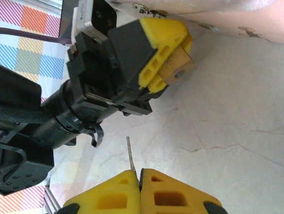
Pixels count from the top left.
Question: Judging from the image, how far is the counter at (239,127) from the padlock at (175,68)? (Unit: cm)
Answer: About 7cm.

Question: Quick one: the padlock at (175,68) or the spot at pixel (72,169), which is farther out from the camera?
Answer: The spot at pixel (72,169).

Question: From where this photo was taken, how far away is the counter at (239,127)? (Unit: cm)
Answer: About 17cm.

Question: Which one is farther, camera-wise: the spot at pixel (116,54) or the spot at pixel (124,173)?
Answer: The spot at pixel (116,54).

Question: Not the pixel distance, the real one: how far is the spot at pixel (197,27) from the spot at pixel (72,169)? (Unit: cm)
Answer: About 47cm.

